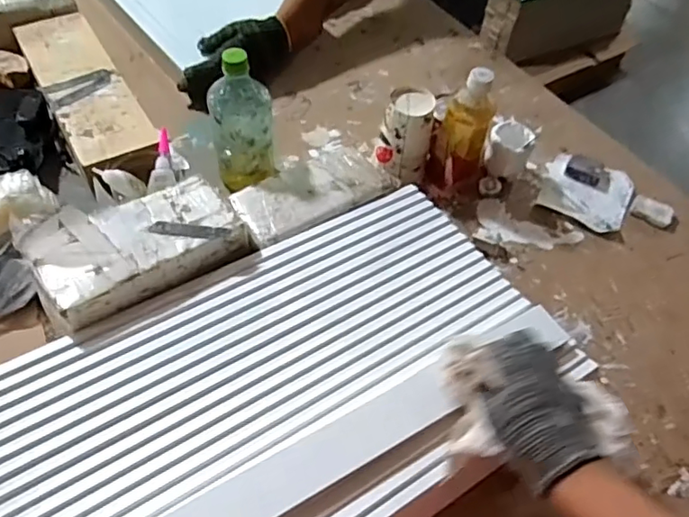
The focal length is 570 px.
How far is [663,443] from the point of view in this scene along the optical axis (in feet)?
2.150

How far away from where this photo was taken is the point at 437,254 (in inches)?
28.93

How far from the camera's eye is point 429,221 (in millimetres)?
758

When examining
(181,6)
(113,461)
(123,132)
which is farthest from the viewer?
(181,6)

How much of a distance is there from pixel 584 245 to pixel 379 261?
11.98 inches

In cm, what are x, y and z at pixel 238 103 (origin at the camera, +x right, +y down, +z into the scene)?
(-13.3, -19.4, 70.6)

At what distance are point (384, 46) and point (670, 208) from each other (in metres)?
0.561

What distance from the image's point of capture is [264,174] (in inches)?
31.05

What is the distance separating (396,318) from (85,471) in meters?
0.372

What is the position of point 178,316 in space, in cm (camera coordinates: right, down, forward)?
(-18.8, 6.6, 63.8)

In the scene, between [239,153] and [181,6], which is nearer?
[239,153]

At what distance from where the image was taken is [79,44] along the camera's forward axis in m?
0.875

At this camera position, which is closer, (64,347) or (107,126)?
(64,347)

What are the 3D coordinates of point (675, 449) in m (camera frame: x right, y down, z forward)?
(0.369, 0.214, 0.650)

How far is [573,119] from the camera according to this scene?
3.180 feet

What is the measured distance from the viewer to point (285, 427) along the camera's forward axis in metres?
0.597

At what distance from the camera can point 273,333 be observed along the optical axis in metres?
0.660

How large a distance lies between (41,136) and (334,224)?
0.446m

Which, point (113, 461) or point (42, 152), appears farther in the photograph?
point (42, 152)

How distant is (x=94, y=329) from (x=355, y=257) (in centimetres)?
31.6

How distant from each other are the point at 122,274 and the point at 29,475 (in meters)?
0.212

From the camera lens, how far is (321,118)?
0.941 metres

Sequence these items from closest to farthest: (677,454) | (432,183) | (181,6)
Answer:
1. (677,454)
2. (432,183)
3. (181,6)
